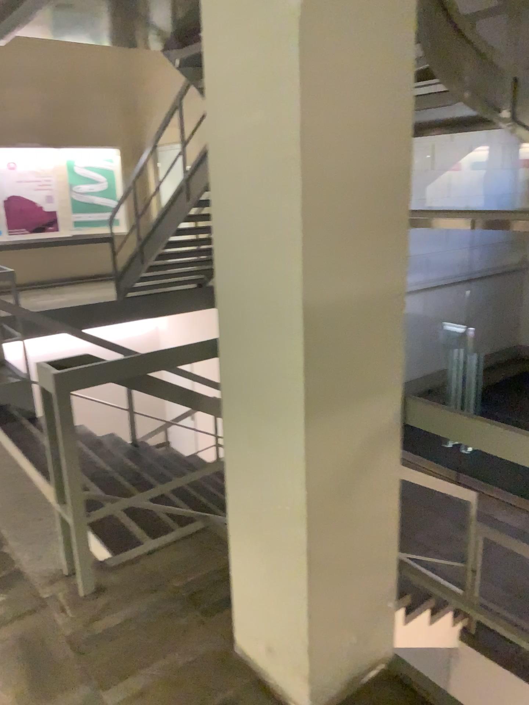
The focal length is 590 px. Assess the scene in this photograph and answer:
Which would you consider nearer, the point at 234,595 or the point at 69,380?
the point at 234,595

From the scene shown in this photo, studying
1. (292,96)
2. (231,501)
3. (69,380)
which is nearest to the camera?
(292,96)

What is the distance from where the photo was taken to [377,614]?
1.75 m

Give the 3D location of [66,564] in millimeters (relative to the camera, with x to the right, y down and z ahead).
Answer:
(-775, 864, 2303)

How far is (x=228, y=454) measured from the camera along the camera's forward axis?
1.71m

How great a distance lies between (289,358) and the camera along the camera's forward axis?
1450 millimetres

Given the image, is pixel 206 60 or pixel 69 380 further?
pixel 69 380

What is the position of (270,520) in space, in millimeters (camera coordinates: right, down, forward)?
(18, 484, 1614)

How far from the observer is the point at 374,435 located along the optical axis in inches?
63.4

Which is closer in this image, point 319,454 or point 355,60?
point 355,60

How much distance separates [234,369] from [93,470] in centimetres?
271

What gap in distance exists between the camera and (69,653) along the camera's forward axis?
6.46 feet

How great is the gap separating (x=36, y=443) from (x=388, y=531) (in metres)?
2.93

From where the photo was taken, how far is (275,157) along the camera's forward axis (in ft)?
4.41

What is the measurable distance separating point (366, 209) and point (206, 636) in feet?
4.99

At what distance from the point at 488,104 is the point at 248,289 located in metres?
2.85

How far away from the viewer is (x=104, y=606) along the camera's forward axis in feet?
7.14

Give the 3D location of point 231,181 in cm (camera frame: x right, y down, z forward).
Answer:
(-8, -41, 149)

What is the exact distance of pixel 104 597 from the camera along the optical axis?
2219mm

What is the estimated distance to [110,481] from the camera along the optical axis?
390 centimetres

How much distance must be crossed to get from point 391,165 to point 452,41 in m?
2.59

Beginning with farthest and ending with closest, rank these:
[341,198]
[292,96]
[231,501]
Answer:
[231,501], [341,198], [292,96]

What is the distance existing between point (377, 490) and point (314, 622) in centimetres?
39
